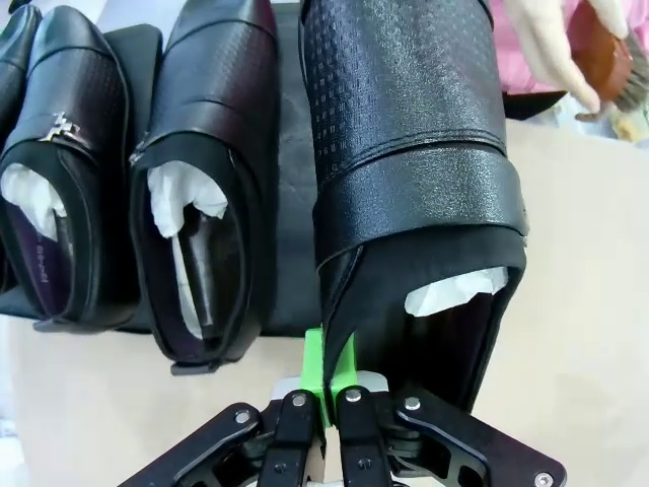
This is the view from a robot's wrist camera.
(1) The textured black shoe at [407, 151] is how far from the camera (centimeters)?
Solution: Approximately 9 centimeters.
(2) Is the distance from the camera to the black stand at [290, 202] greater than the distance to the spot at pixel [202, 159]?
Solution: Yep.
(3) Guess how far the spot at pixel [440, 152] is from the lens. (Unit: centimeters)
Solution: Approximately 9 centimeters.
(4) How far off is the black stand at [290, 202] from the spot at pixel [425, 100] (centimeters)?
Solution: Approximately 17 centimeters.
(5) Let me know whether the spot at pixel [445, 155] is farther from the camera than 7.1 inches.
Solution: Nope.
